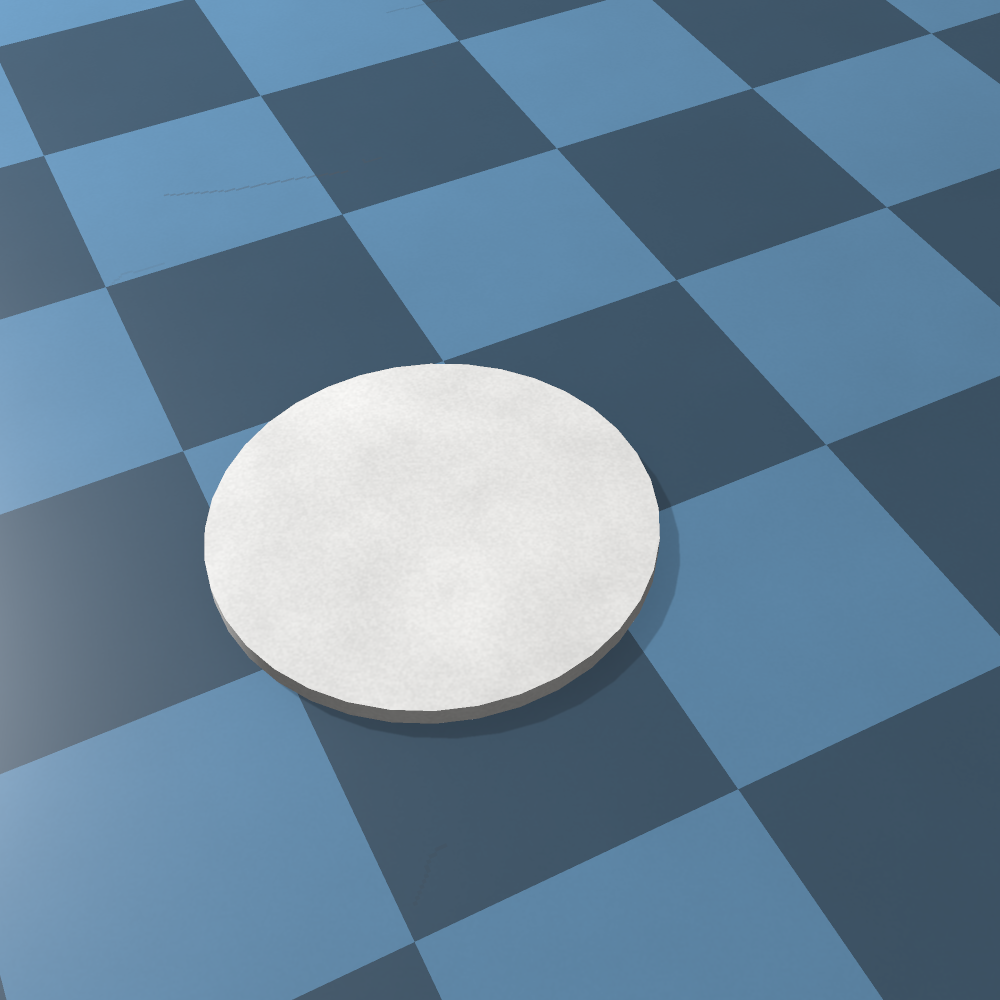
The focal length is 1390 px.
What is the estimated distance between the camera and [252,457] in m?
0.279

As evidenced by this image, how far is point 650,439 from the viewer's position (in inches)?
11.26

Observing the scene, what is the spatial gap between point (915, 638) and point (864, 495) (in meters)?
0.035

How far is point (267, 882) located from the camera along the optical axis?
223mm

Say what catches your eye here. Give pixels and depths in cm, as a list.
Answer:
- coaster (432, 543): 26.4 cm

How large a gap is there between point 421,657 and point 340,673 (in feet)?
0.048

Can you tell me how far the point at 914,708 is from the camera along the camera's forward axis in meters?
0.242

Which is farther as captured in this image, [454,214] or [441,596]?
[454,214]

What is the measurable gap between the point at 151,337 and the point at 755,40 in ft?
0.629

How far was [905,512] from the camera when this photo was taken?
0.891ft

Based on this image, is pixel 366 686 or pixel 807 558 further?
pixel 807 558

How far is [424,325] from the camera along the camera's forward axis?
0.311m

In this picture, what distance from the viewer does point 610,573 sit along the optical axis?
0.846ft

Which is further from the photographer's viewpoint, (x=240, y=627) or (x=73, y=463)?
(x=73, y=463)

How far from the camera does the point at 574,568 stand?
0.849 feet

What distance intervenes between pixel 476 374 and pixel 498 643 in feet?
0.230

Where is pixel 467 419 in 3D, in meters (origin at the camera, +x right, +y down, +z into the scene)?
(-0.007, -0.017, 0.285)

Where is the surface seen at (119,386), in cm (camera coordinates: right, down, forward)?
(-8.2, -2.5, 30.0)
